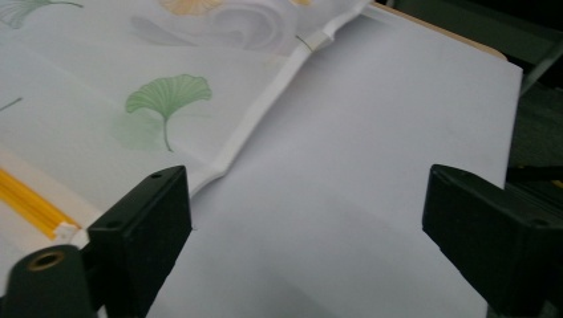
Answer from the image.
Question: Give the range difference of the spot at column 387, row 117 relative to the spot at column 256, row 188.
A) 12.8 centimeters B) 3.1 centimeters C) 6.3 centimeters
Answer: C

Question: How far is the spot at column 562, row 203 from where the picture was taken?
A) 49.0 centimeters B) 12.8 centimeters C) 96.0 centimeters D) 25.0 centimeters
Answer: C

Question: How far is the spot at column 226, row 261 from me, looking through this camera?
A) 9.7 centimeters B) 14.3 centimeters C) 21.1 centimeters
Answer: B

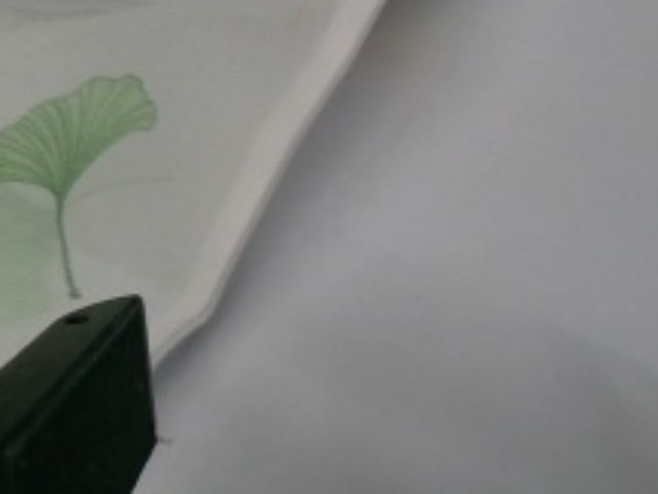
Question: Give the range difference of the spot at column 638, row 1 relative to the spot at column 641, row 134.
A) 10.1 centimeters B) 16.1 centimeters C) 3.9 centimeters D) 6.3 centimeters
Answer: C

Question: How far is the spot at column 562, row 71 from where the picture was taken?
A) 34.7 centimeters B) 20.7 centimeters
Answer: B

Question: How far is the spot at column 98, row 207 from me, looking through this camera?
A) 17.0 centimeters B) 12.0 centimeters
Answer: A

